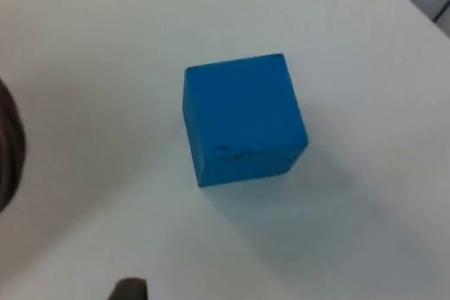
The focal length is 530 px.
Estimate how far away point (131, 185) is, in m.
0.300
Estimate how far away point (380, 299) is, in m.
0.286
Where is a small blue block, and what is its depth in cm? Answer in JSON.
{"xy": [243, 117], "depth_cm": 25.5}
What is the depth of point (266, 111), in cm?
25.6
